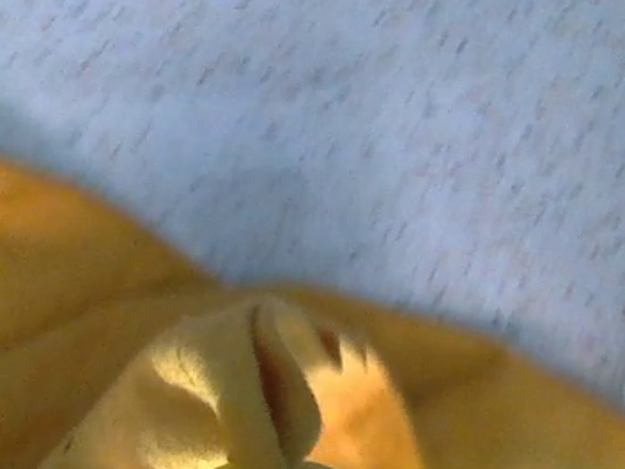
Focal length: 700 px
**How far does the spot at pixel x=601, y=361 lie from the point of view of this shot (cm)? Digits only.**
22.2

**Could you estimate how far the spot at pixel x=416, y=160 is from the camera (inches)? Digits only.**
8.4

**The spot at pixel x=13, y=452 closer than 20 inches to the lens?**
yes

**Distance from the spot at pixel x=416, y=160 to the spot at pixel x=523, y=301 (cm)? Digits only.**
5.5

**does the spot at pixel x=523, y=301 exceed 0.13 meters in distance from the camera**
yes

